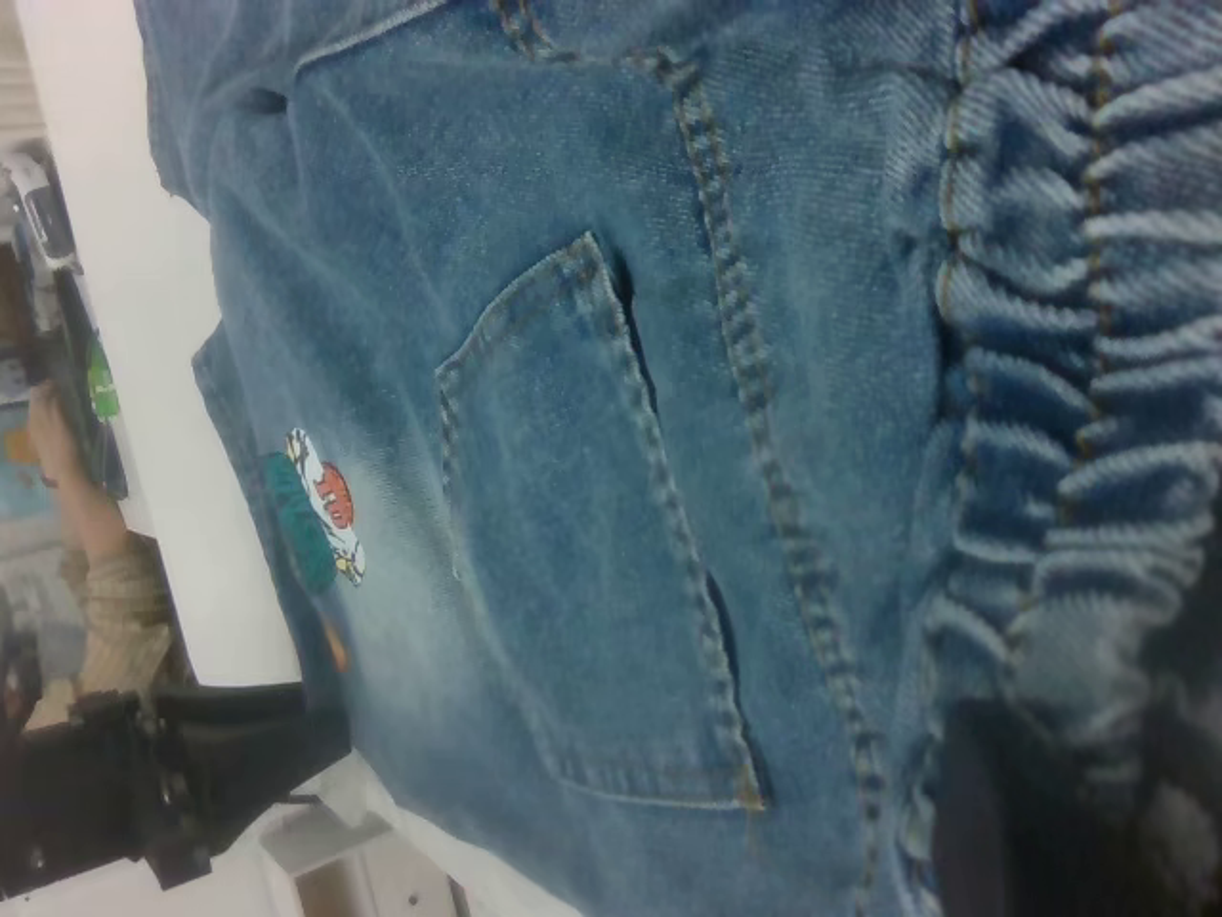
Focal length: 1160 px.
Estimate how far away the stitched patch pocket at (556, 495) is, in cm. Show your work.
True span ≈ 12.0 cm
Edge pixels: (496, 301), (651, 801)
Apparent span = √((651 − 496)² + (801 − 301)²) = 523 px
Depth = focal length × true span ÷ apparent span = 1160 × 12.0 ÷ 523 = 26.6 cm
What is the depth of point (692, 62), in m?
0.183
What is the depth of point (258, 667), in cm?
68.3
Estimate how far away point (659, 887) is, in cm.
28.0
